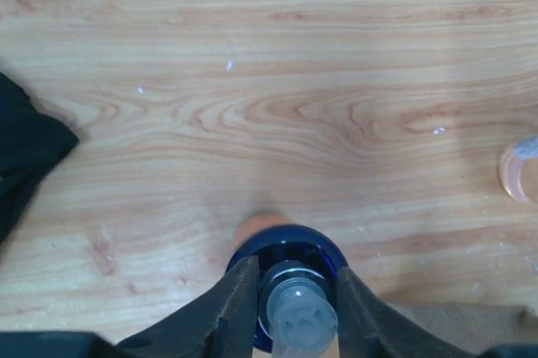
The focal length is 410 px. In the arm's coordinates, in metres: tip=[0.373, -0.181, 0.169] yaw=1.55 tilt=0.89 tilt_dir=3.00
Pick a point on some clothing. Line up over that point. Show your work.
Clothing: at (11, 145)
Where the gripper would land: (296, 272)
Gap right in the picture ≈ -0.161 m
Gap up in the picture ≈ 0.062 m
Picture right, in the arm's axes = (cos(yaw), sin(yaw)) = (cos(1.55), sin(1.55)) = (0.021, 1.000)
Picture up, in the arm's axes = (-sin(yaw), cos(yaw)) = (-1.000, 0.021)
Move = gap right × picture right + gap up × picture up = -0.161 × (0.021, 1.000) + 0.062 × (-1.000, 0.021) = (-0.065, -0.160) m
Goal = tip + move = (0.373, -0.181) + (-0.065, -0.160) = (0.308, -0.341) m
Length of the move = √((-0.065)² + (-0.160)²) = 0.173 m
Lined up to begin with (within 0.02 m)? 0.173 ≥ 0.02, so no
